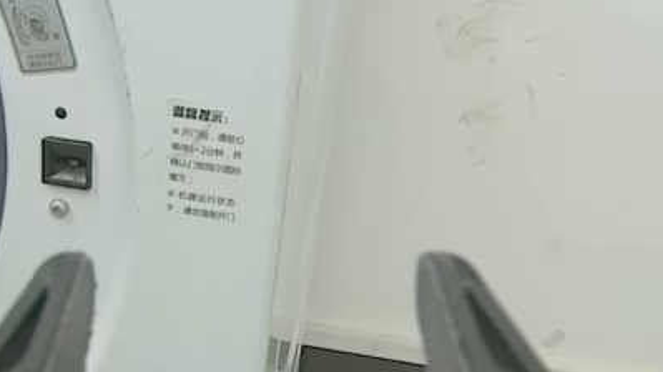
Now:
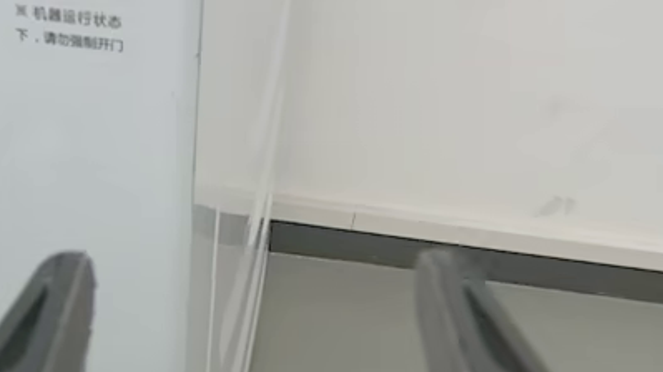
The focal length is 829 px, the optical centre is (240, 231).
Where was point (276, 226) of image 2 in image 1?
[309, 348]
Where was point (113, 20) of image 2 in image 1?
[230, 201]
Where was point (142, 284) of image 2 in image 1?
out of view
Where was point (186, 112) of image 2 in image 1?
[273, 261]
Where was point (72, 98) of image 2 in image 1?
[197, 250]
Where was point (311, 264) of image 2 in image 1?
out of view
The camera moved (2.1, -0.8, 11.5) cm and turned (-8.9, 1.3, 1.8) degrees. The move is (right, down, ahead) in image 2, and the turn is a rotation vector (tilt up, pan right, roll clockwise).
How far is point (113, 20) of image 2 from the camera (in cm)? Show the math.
Same point in image 1: (230, 201)
Lens distortion: small
Without the rotation = (230, 201) rotated by (8.9, -1.3, -1.8) degrees = (208, 71)
Disparity in x = 208 - 113 = 95 px
Pixels from centre = 208 - 240 = -32 px
Depth = (focal length * move right - pixels from centre * move ahead) / disparity = (829 * 2.1 - (-32) * 11.5) / 95 = (1740.9 - (-368)) / 95 = 2108.9 / 95 = 22.2 cm
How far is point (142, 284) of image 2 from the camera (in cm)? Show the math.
Same point in image 1: out of view, so can't triangulate
Estimated depth ~ 26.6 cm
